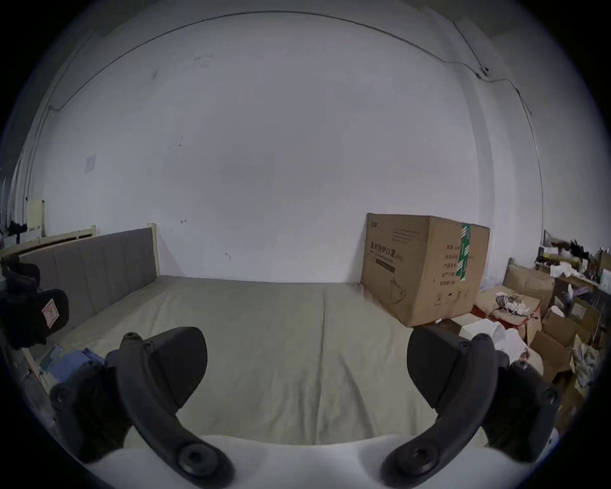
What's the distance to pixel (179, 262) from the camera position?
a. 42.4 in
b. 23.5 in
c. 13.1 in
a
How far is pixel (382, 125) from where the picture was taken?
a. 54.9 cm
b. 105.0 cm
b
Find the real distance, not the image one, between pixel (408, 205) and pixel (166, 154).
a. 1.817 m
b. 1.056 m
a
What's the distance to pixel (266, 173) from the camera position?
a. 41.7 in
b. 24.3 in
a
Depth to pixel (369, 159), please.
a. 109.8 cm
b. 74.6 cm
a
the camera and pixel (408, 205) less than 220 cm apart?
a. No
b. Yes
b
